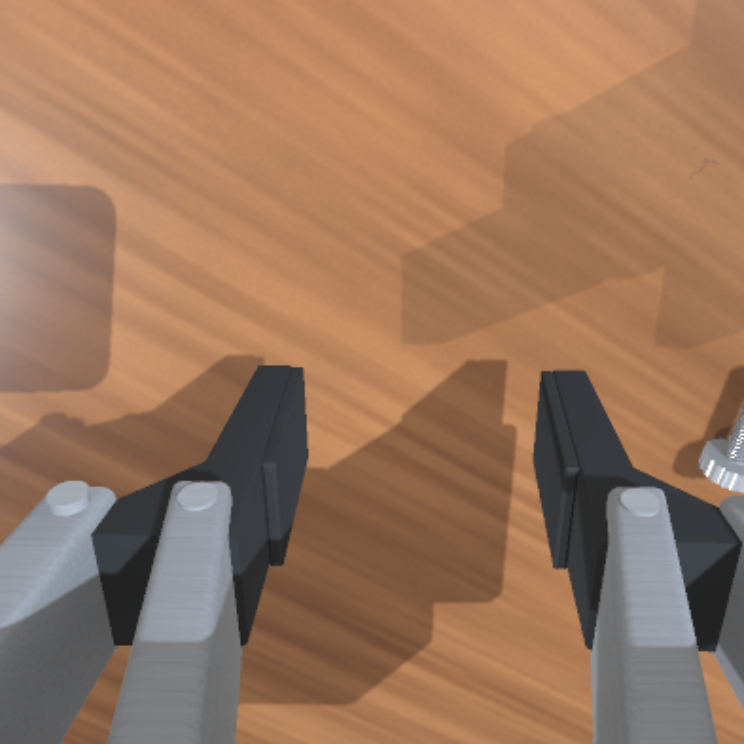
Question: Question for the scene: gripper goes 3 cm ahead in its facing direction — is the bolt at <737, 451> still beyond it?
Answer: no

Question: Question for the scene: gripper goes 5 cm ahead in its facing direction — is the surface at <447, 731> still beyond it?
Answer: no

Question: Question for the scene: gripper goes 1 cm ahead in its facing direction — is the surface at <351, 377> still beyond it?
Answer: yes

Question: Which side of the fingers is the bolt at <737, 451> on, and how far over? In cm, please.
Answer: 6.1 cm right

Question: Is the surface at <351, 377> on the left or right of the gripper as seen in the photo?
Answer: left

